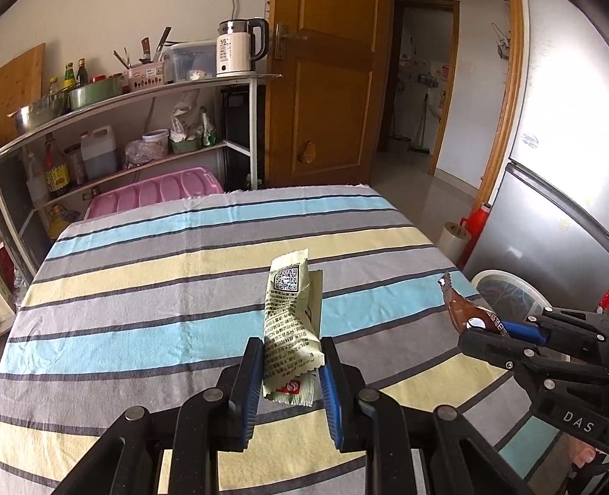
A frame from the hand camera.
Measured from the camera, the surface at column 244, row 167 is 121.5 centimeters away.
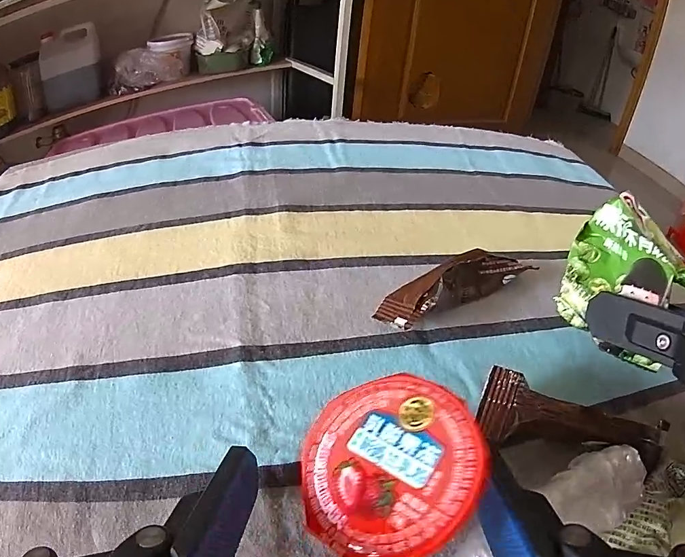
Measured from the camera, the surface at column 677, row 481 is 10.8 centimeters away.
